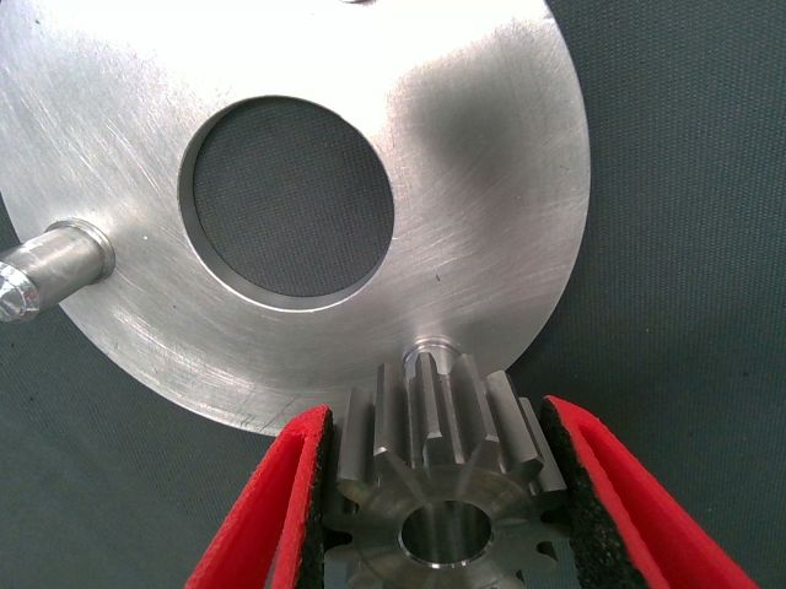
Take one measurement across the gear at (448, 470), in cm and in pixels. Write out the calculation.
True size ≈ 3.8 cm
Opposite edges: (332, 470), (558, 470)
Size in the image = 558 − 332 = 226 px
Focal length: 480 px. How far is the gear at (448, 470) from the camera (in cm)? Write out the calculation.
Distance from the camera = focal length × true size ÷ size in the image = 480 × 3.8 ÷ 226 = 8.1 cm
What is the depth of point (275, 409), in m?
0.135
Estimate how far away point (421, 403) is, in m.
0.081
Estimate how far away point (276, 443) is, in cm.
8.1
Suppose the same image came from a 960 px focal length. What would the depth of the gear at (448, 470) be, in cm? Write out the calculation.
Distance from the camera = focal length × true size ÷ size in the image = 960 × 3.8 ÷ 226 = 16.1 cm
